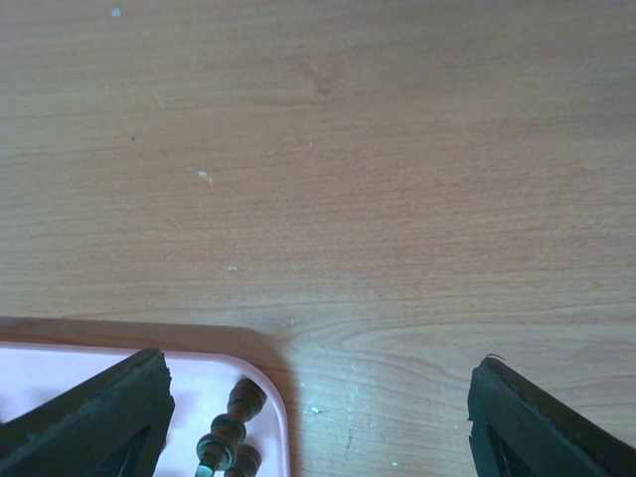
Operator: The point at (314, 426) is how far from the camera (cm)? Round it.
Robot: approximately 20 cm
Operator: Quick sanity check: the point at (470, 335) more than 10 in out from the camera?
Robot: no
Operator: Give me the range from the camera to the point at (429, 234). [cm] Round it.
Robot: approximately 17 cm
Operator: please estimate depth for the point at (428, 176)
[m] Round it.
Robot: approximately 0.17 m
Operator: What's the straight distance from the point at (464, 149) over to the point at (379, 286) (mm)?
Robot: approximately 70 mm
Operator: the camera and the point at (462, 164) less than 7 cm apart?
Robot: no
